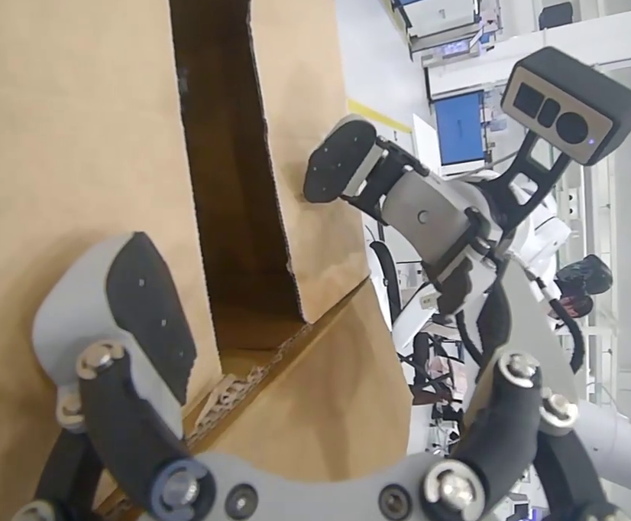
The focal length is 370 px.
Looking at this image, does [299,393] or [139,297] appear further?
[299,393]

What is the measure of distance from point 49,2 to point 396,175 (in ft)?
0.632

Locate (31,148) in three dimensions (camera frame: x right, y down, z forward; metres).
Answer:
(-0.073, -0.028, 0.090)

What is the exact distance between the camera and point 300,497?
0.195ft

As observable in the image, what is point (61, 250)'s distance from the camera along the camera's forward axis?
9.8cm

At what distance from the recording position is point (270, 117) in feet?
0.651

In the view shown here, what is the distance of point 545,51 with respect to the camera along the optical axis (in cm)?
19.5

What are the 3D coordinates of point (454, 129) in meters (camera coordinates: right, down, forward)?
(2.364, -2.226, 6.081)

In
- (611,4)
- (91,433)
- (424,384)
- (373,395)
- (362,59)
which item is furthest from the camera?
(611,4)

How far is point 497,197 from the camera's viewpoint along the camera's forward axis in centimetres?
27.0

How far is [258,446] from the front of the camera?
0.150 metres

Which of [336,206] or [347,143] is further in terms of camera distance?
[336,206]

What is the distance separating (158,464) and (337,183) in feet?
0.631

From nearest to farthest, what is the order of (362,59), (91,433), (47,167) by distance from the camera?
1. (91,433)
2. (47,167)
3. (362,59)

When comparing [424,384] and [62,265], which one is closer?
[62,265]

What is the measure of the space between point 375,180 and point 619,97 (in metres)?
0.136

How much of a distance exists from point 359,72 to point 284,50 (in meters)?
3.322

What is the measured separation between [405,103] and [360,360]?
15.890 ft

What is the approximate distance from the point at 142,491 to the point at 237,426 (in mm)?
81

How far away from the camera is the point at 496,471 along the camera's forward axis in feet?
0.214

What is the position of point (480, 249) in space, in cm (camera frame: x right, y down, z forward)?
(8.8, -0.6, 19.4)

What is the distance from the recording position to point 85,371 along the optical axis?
0.247 ft

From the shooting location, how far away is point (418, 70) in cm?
544.9
